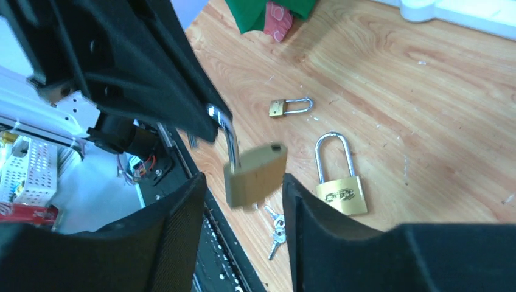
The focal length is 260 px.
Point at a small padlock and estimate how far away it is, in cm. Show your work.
Position in the image: (278, 112)
Edges: (269, 109), (313, 103)
Size in pixels = √((313 − 269)² + (109 − 103)²) = 44 px
Physical size ≈ 7.1 cm
Depth = focal length × physical size / size in pixels = 260 × 7.1 / 44 = 42.0 cm
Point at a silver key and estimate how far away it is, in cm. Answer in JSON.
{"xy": [278, 235], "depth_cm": 35.7}
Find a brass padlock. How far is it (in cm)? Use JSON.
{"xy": [255, 168], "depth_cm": 17.2}
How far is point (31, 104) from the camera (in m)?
0.424
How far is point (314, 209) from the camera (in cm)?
9.0
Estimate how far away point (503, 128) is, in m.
0.265
